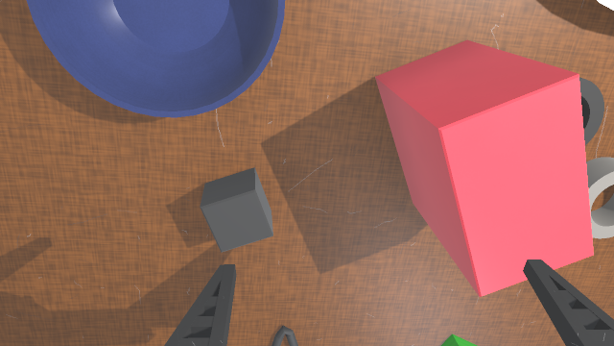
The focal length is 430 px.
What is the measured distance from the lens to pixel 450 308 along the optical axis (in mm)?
323

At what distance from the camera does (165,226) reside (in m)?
0.27

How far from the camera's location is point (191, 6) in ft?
0.70

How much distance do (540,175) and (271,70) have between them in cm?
14.0

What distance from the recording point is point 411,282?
308mm

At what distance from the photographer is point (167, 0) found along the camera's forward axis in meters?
0.21

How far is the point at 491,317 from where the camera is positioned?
332mm

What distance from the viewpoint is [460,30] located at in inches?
9.36

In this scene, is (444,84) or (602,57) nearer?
(444,84)

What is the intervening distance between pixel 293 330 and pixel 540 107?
228 mm

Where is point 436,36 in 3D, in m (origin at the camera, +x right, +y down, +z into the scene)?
(0.071, -0.075, 0.237)

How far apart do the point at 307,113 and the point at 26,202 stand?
170mm

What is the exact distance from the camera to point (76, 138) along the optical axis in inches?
9.35

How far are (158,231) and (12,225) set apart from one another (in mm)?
83

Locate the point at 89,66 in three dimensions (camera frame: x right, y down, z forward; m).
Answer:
(-0.100, -0.049, 0.199)

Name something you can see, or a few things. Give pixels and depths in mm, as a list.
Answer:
- block (237, 210): 232 mm
- box (493, 159): 168 mm

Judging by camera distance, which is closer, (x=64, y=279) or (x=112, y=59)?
(x=112, y=59)

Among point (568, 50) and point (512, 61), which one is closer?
point (512, 61)
